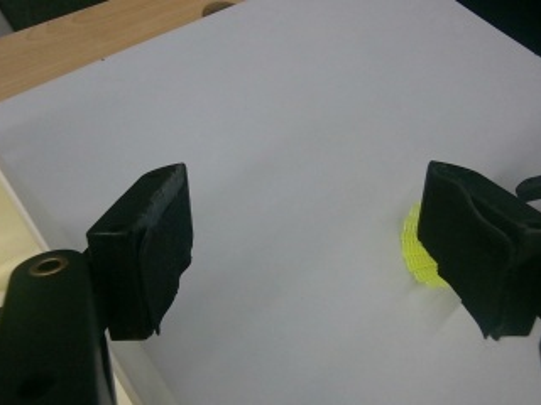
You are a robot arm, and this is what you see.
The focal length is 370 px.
Operator: What is the depth value of the point at <203, 314>, in centimetres? Number only.
Robot: 24.4
Operator: Estimate the true distance between the point at <391, 151> and the point at <95, 213>. Give it in centimetres. Number only.
Robot: 25.1
Operator: What's the depth of the point at <95, 213> in this frame, in centimetres? Number only.
Robot: 26.8
Operator: I need to know which of the point at <470, 32> and the point at <391, 151> is farther from the camera.
Robot: point at <470, 32>
Operator: How far away from the viewer does the point at <269, 19> sit, in centimetres? Number only.
Robot: 40.0
Operator: Which one is more distant from the lens: the point at <306, 373> or the point at <497, 201>?
Robot: point at <306, 373>
